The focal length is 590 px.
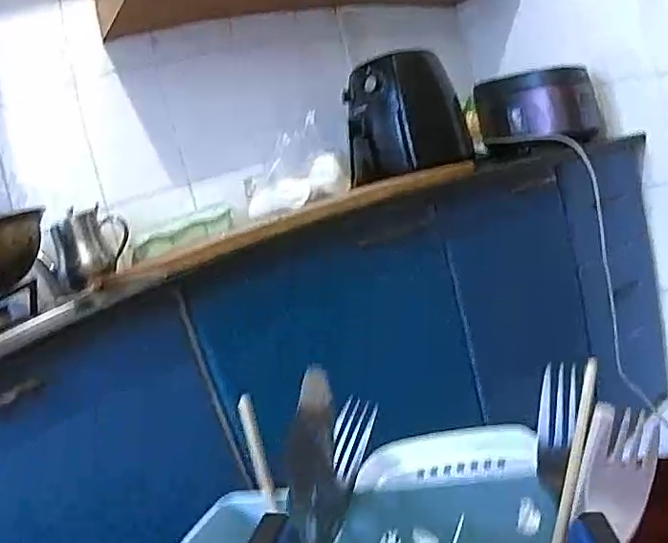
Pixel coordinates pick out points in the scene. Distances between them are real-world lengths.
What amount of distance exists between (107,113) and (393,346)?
31.85 inches

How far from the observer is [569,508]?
21.3 cm

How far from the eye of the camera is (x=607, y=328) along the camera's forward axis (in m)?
1.308

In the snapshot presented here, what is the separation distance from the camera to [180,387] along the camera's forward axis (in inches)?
29.72

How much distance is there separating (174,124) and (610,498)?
1.266m

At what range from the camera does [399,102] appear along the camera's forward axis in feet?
3.948

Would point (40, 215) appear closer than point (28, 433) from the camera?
No

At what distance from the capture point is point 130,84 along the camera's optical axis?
48.44 inches

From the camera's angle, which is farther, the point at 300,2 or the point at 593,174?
the point at 300,2

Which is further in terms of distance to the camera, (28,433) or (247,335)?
(247,335)

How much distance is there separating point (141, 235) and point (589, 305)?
101.7 centimetres

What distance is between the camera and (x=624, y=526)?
0.612ft

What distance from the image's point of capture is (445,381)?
1.012m

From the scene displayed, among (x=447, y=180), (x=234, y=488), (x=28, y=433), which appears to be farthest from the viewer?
(x=447, y=180)

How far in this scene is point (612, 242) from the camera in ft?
4.342

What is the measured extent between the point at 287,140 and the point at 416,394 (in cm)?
58.7

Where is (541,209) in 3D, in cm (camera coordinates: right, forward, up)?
(42.6, 117.3, 13.9)

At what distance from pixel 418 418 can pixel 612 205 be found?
77.1cm

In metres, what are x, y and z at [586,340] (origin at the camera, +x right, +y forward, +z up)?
(0.576, 1.252, -0.148)

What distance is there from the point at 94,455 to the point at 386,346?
1.593ft

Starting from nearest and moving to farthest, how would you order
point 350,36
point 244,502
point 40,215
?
point 244,502
point 40,215
point 350,36

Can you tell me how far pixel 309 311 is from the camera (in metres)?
0.865

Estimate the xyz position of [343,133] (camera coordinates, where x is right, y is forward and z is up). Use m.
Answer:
(0.013, 1.252, 0.299)
